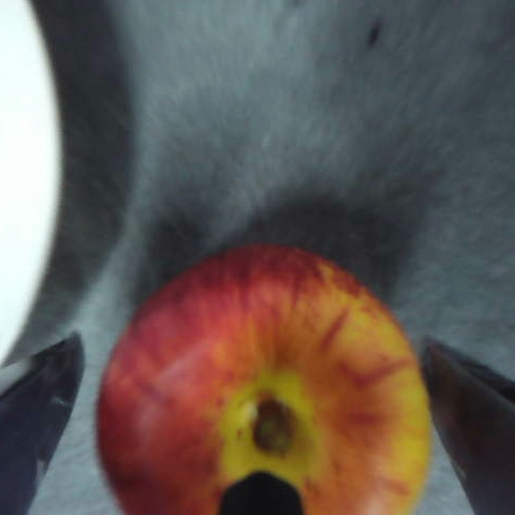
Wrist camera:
(1) The gripper needs to line up with the apple at (x=266, y=387); what side-to-side move does that take? In inches, please. Just the number. Use signs: + is right.
Solution: 0.1
